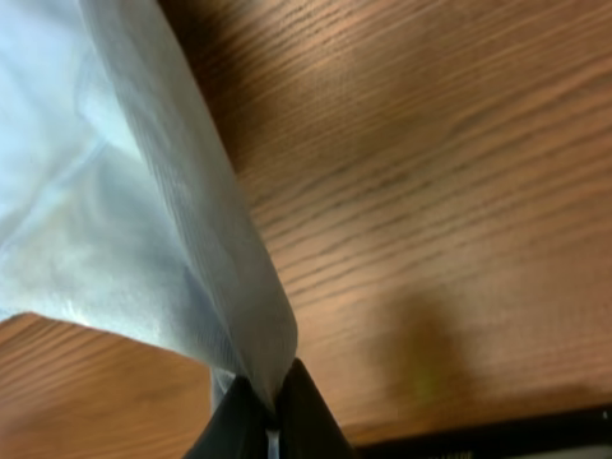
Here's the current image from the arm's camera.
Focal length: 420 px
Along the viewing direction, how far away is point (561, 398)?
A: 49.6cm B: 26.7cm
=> B
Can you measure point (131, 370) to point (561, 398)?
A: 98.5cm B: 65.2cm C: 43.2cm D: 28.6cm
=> D
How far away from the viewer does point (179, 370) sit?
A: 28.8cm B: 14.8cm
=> A
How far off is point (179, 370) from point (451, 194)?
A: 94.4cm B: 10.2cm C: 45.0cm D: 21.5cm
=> D
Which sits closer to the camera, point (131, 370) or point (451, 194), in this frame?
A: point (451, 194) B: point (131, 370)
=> A
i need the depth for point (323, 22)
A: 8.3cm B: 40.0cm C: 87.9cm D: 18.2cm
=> D
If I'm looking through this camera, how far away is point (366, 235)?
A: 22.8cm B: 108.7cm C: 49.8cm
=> A
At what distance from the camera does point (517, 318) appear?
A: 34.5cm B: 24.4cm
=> B
